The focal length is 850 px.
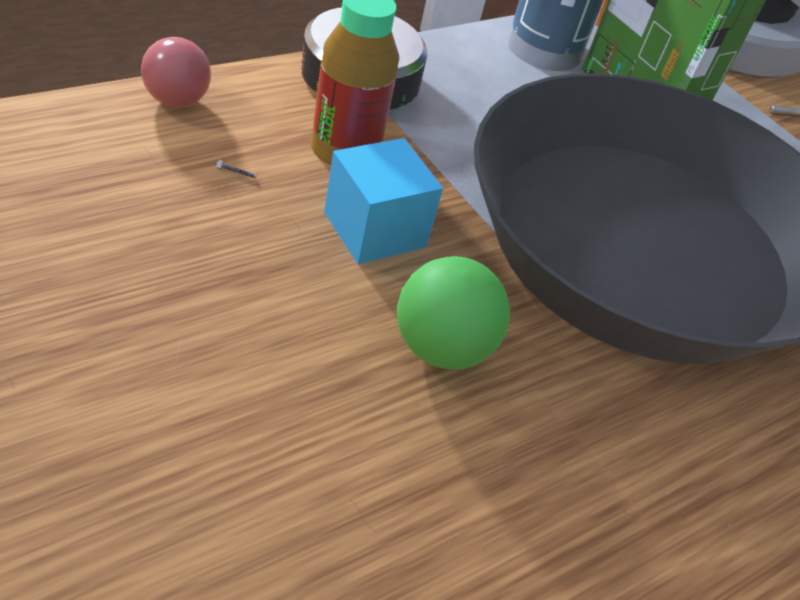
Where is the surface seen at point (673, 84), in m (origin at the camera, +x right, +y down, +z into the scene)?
(0.192, -0.151, 0.596)

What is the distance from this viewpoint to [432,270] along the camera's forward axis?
413mm

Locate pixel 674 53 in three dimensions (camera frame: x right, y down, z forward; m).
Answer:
(0.190, -0.171, 0.588)

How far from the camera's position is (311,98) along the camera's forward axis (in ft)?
1.900

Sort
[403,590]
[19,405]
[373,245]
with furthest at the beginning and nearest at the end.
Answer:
1. [373,245]
2. [19,405]
3. [403,590]

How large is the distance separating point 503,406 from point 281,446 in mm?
115

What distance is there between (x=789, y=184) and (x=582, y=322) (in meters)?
0.202

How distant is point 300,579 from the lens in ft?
1.152

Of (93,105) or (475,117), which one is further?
(475,117)

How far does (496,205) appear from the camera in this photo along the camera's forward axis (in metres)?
0.517

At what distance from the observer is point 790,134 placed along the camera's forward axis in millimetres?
660

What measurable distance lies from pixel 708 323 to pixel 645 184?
0.404 ft

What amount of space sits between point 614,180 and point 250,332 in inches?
10.91

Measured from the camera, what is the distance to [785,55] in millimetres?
696

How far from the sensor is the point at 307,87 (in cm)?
58.7

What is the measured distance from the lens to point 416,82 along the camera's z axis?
58.0 centimetres

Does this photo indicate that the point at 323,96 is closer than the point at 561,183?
Yes

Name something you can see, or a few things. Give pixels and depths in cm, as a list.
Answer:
- bottle (356, 78): 48.6 cm
- block (381, 199): 45.1 cm
